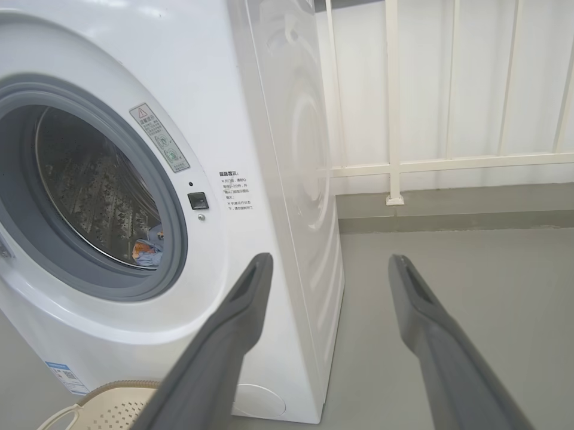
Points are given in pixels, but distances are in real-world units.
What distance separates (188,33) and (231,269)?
255mm

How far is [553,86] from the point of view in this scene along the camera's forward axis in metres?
0.95

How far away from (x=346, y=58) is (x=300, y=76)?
75.8 centimetres

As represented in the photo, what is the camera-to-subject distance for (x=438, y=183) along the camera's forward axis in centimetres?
123.2

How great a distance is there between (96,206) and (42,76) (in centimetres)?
42.7

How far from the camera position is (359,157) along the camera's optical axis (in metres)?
1.25

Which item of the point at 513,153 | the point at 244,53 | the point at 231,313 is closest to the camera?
the point at 231,313

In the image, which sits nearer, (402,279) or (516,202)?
(402,279)

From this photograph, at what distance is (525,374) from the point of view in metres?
0.51

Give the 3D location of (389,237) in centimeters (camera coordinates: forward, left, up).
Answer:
(110.4, -39.6, -8.9)

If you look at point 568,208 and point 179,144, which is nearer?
point 179,144

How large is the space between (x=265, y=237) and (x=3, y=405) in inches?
35.12

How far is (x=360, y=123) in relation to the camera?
47.11 inches

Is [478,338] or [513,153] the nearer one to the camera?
[478,338]

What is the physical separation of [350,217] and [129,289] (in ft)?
2.79

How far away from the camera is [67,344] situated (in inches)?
22.82

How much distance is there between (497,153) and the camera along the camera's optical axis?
108.5 cm

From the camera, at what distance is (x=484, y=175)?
1164 millimetres

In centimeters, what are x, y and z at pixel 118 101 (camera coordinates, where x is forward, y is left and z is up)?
(35.4, 18.6, 12.5)

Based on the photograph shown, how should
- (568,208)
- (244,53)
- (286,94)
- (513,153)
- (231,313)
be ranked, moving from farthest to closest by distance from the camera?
(513,153)
(568,208)
(286,94)
(244,53)
(231,313)

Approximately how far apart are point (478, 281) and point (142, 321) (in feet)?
2.78

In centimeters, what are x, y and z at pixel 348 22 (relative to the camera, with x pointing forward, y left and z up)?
(107.3, -22.1, 68.7)

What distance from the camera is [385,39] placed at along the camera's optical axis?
1052 mm
